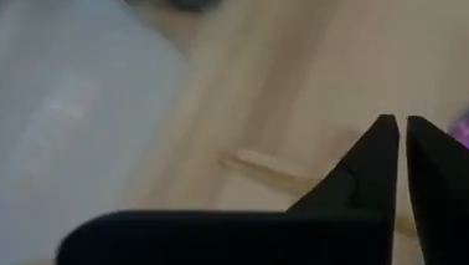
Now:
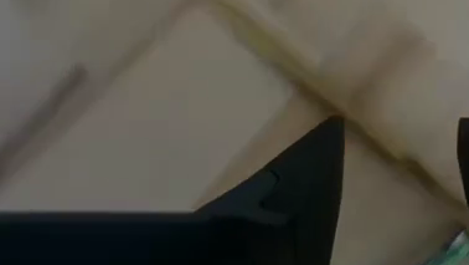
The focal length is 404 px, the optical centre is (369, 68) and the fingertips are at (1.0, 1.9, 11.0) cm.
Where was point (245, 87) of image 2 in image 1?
[266, 208]
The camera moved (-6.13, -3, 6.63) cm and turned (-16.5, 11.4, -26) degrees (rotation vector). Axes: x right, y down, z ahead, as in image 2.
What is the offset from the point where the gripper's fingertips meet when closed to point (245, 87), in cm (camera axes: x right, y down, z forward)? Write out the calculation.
Match in image 1: (266, 208)
Lens distortion: small
With the camera's turn undone = (266, 208) rotated by (16.5, -11.4, 26) degrees = (154, 17)
Disparity in x = 154 − 245 = -91 px
Pixels from centre = 154 − 369 = -215 px
Depth = (focal length × move right − pixels from centre × move ahead) / disparity = (404 × (-6.13) − (-215) × 6.63) / (-91) = (-2476.52 − (-1425.45)) / (-91) = -1051.07 / (-91) = 11.6 cm
Right of the camera = (x − centre x) × depth / focal length = (245 − 369) × 11.6 / 404 = -3.6 cm
Down from the camera = (y − centre y) × depth / focal length = (87 − 68) × 11.6 / 404 = 0.5 cm
From the fingertips = (right, down, depth) − fingertips = (-3.6, 0.5, 11.6) − (1.0, 1.9, 11.0) = (-4.6, -1.4, 0.6) cm
Between the fingers? maybe
